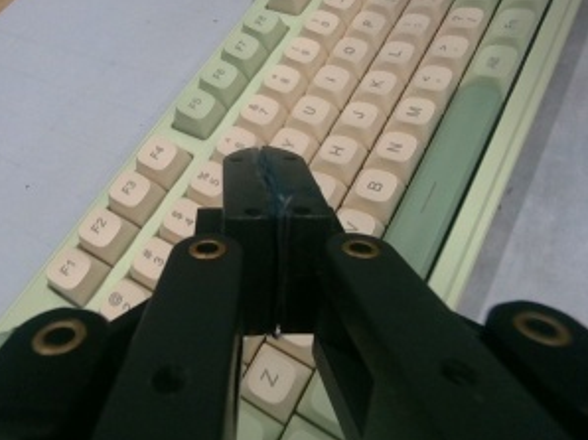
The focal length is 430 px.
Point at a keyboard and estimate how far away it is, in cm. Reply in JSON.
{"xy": [373, 73], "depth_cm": 18.1}
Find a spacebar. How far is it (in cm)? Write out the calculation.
Position in the image: (419, 227)
Edges: (420, 163), (467, 184)
Size in pixels = √((467 − 420)² + (184 − 163)²) = 51 px
Actual size ≈ 1.7 cm
Depth = focal length × actual size / size in pixels = 430 × 1.7 / 51 = 14.3 cm
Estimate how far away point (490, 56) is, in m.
0.173
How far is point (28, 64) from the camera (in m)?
0.306
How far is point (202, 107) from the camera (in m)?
0.184
